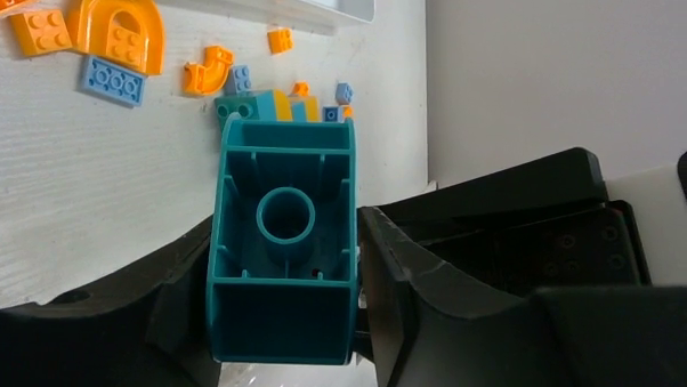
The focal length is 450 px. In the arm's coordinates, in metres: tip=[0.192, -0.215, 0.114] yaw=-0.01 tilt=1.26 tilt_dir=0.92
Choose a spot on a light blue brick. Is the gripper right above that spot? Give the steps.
Light blue brick: at (110, 80)
Going straight down, the gripper lands at: (88, 200)
Offset right in the picture ≈ 0.007 m
Offset up in the picture ≈ 0.056 m
Picture right, in the arm's axes = (cos(yaw), sin(yaw)) = (cos(-0.01), sin(-0.01)) = (1.000, -0.010)
Picture up, in the arm's axes = (-sin(yaw), cos(yaw)) = (0.010, 1.000)
Move = offset right × picture right + offset up × picture up = 0.007 × (1.000, -0.010) + 0.056 × (0.010, 1.000) = (0.008, 0.056) m
Goal = tip + move = (0.192, -0.215) + (0.008, 0.056) = (0.200, -0.159) m
Distance to move = √(0.008² + 0.056²) = 0.057 m
Lined up (within 0.02 m)? 0.057 ≥ 0.02, so no
